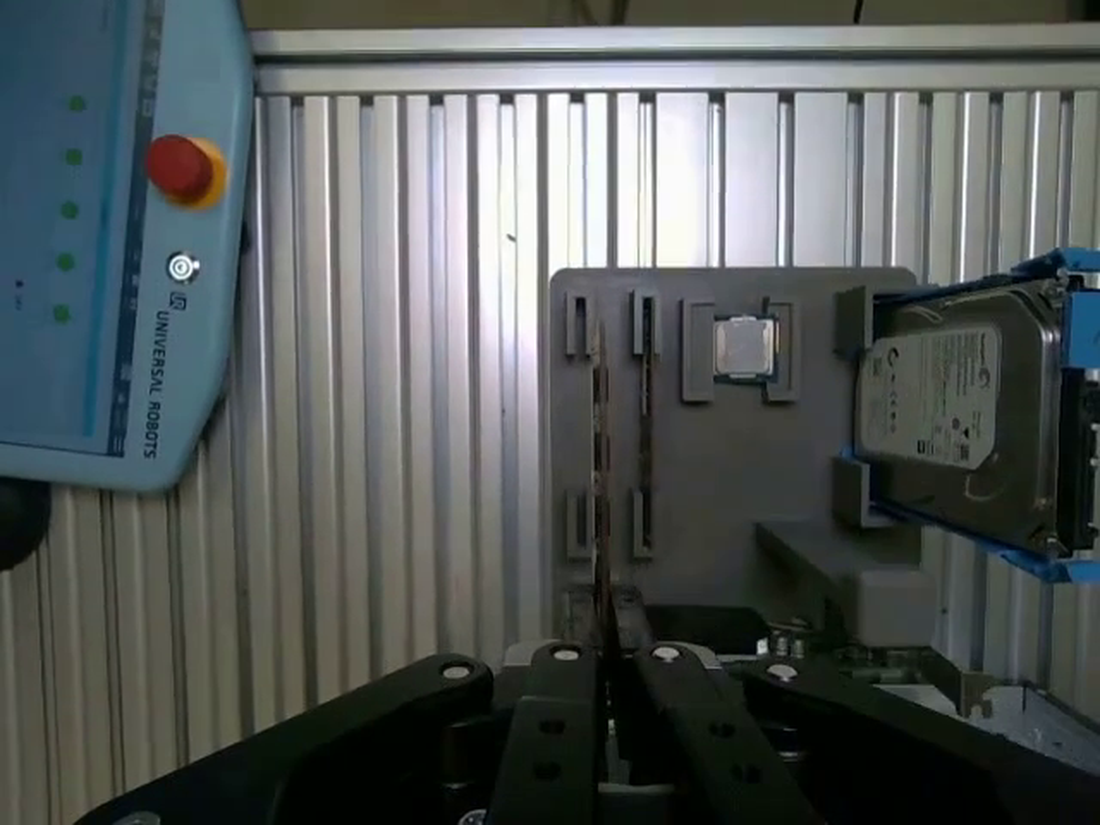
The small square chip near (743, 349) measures thirty-two millimetres across.
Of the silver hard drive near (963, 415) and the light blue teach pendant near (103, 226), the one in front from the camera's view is the silver hard drive.
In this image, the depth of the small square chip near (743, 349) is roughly three hundred seventy-four millimetres.
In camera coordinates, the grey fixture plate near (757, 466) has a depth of three hundred eighty-six millimetres.
